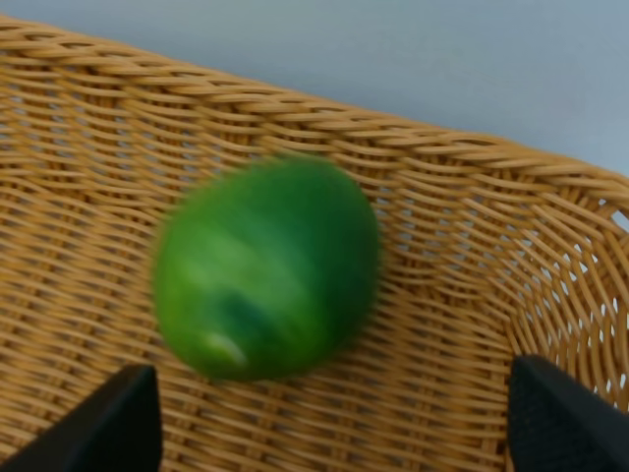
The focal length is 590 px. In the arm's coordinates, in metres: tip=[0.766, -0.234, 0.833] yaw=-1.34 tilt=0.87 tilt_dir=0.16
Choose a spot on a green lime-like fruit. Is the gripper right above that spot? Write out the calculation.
Green lime-like fruit: at (266, 270)
Going straight down, the gripper lands at: (306, 452)
Gap right in the picture ≈ -0.015 m
Gap up in the picture ≈ 0.040 m
Picture right, in the arm's axes = (cos(yaw), sin(yaw)) = (cos(-1.34), sin(-1.34)) = (0.229, -0.973)
Picture up, in the arm's axes = (-sin(yaw), cos(yaw)) = (0.973, 0.229)
Move = gap right × picture right + gap up × picture up = -0.015 × (0.229, -0.973) + 0.040 × (0.973, 0.229) = (0.035, 0.024) m
Target = tip + move = (0.766, -0.234) + (0.035, 0.024) = (0.801, -0.210) m
Distance to move = √(0.035² + 0.024²) = 0.042 m
Lined up (within 0.02 m)? 0.042 ≥ 0.02, so no
